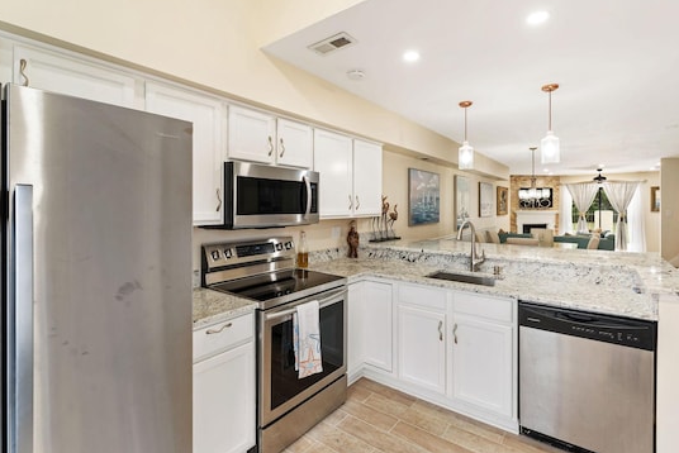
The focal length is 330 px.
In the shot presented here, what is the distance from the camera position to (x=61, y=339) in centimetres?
107

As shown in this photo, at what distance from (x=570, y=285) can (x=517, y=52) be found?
5.33 ft

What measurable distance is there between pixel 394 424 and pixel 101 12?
2.80 m

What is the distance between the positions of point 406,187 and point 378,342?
2240mm

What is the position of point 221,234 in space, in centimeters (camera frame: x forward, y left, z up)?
(239, 83, -6)

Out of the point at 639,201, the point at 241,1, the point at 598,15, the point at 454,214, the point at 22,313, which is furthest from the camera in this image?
the point at 639,201

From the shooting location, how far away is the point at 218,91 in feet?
6.65

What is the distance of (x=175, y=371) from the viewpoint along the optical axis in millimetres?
1365

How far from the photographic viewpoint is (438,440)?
2.05 metres

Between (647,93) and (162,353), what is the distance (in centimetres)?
405

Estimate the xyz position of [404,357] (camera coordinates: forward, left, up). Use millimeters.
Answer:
(2550, -509, -1004)

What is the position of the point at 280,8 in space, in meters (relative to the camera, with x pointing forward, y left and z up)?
(2.07, 0.36, 1.37)

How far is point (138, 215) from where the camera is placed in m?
1.23

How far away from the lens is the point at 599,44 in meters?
1.96

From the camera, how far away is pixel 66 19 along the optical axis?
1.45 metres

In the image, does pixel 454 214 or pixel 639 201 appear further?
pixel 639 201

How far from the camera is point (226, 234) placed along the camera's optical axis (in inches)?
95.5

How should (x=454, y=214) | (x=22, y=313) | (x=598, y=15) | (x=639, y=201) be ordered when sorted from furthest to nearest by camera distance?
(x=639, y=201), (x=454, y=214), (x=598, y=15), (x=22, y=313)

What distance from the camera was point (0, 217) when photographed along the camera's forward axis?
98cm

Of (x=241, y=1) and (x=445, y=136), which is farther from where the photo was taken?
(x=445, y=136)

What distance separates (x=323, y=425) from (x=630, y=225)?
34.7 ft

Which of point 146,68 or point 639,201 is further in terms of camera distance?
point 639,201

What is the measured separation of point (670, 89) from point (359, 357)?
3.49 m
